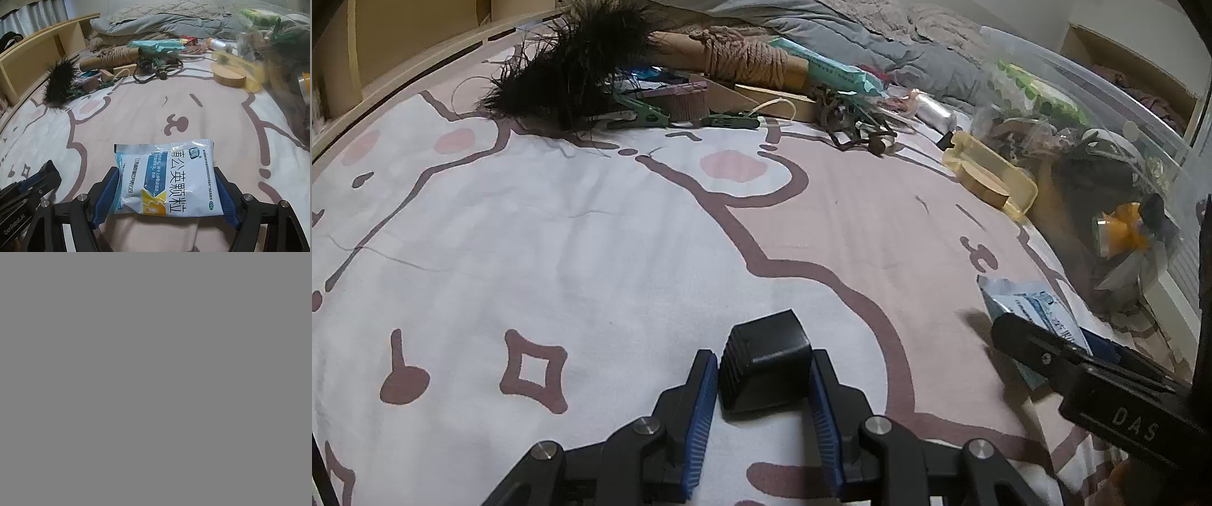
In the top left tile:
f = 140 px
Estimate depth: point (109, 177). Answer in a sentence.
The camera sees point (109, 177) at a depth of 3.6 in.
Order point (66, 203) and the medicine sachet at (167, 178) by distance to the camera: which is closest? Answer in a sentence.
In this photo, of point (66, 203) and the medicine sachet at (167, 178), the one closer to the camera is point (66, 203).
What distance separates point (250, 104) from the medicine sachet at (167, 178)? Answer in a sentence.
The real-world distance between point (250, 104) and the medicine sachet at (167, 178) is approximately 6.7 in.
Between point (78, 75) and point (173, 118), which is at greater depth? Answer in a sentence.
Of point (78, 75) and point (173, 118), the camera is farther from point (78, 75).
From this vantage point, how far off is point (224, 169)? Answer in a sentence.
The camera is separated from point (224, 169) by 4.5 in.
